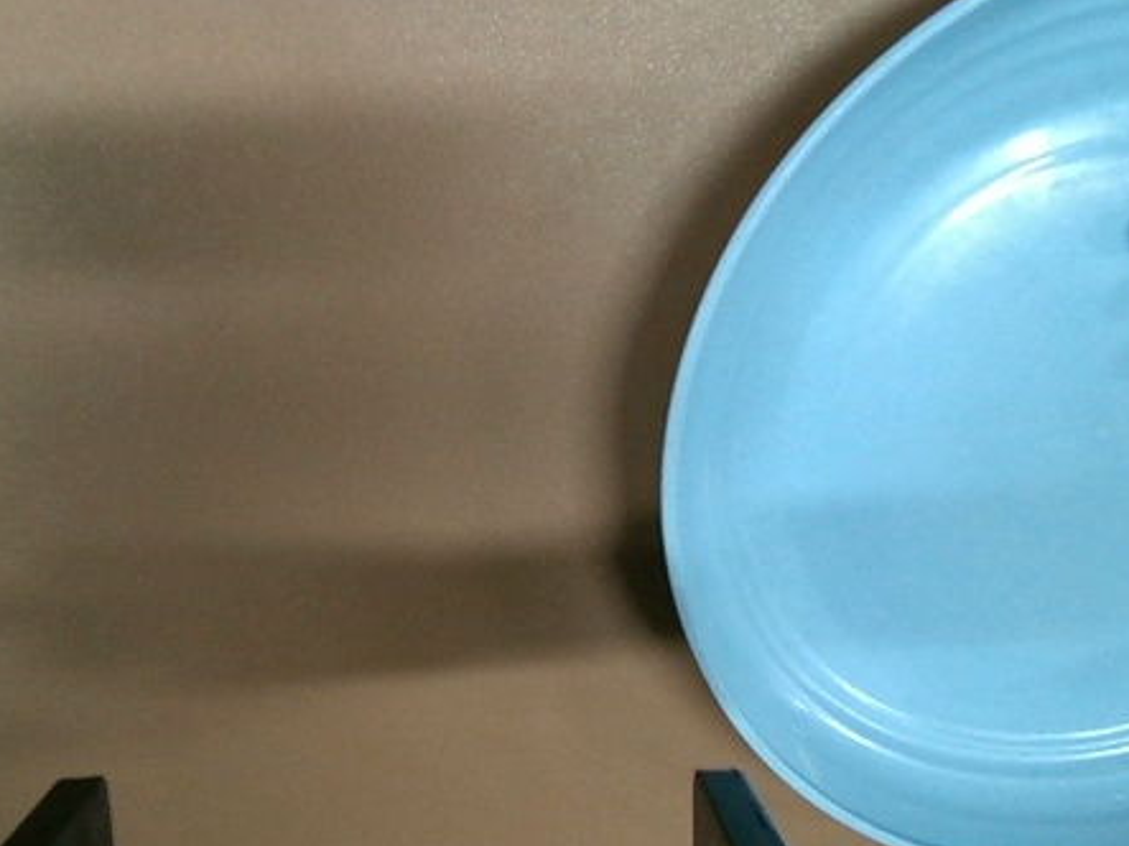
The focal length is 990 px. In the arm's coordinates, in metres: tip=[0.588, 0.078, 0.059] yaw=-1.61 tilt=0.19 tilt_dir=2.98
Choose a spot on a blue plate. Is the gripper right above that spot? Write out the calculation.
Blue plate: at (969, 467)
Going straight down, the gripper lands at: (425, 605)
Gap right in the image: about 0.118 m
Gap up in the image: about 0.034 m
Image right, in the arm's axes = (cos(yaw), sin(yaw)) = (cos(-1.61), sin(-1.61)) = (-0.039, -0.999)
Image up, in the arm's axes = (-sin(yaw), cos(yaw)) = (0.999, -0.039)
Move = gap right * image right + gap up * image up = 0.118 * (-0.039, -0.999) + 0.034 * (0.999, -0.039) = (0.029, -0.119) m
Goal = tip + move = (0.588, 0.078) + (0.029, -0.119) = (0.617, -0.041) m
Distance to move = sqrt(0.029^2 + (-0.119)^2) = 0.122 m
Lined up (within 0.02 m)? 0.122 >= 0.02, so no
